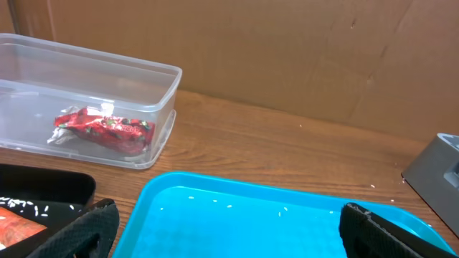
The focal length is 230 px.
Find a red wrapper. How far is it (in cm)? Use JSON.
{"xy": [123, 135], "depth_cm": 30.5}
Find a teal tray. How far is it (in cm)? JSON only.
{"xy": [204, 216], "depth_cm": 29.0}
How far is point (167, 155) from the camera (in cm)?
37.8
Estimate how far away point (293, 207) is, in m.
0.33
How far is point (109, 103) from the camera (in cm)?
27.9
